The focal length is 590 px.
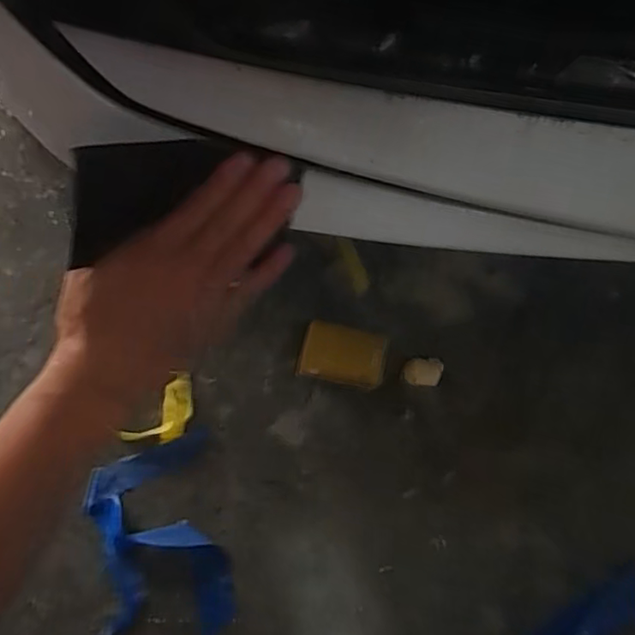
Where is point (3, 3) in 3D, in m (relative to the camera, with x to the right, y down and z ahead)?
(-0.151, -0.152, 0.287)

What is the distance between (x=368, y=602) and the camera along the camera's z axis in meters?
0.471

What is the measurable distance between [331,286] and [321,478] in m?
0.190

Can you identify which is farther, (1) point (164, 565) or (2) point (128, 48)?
(1) point (164, 565)

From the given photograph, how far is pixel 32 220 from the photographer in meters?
0.630

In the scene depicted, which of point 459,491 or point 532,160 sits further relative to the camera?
point 459,491

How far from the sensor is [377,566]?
1.577 feet

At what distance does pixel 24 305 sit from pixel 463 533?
1.522ft

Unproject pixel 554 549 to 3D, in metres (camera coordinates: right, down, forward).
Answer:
(0.193, 0.189, 0.475)

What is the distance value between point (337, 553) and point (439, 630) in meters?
0.097

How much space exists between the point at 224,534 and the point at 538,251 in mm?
334

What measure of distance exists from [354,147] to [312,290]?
0.277 meters

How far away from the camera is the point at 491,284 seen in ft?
1.977

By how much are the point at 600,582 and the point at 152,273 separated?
1.348 ft

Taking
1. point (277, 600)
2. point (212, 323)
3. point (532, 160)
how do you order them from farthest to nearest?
point (277, 600), point (212, 323), point (532, 160)

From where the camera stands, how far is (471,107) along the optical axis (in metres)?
0.306

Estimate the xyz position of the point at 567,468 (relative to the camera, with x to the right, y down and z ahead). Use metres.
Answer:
(0.216, 0.130, 0.503)

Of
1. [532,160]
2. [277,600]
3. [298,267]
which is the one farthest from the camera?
[298,267]

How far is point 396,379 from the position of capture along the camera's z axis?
21.52 inches

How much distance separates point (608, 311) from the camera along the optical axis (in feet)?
1.892

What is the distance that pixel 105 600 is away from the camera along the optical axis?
47.9 cm

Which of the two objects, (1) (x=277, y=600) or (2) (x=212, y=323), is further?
(1) (x=277, y=600)

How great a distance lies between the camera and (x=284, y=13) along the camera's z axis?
0.777ft
